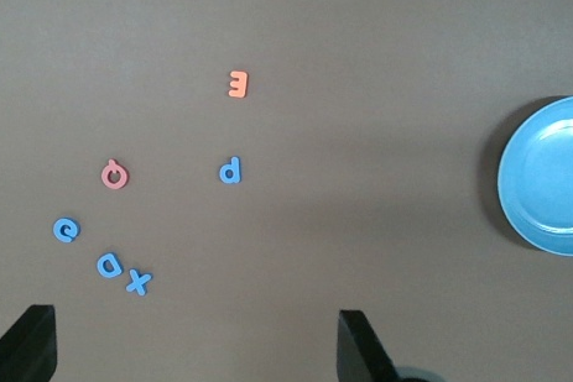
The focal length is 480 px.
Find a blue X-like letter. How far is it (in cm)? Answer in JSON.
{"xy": [137, 281], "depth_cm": 64.1}
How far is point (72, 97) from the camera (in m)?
0.619
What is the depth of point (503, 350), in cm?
63.3
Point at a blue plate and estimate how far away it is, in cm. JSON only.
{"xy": [561, 158], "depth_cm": 59.1}
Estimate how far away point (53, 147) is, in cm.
62.9
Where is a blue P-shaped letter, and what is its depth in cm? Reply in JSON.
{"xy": [230, 171], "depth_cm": 61.6}
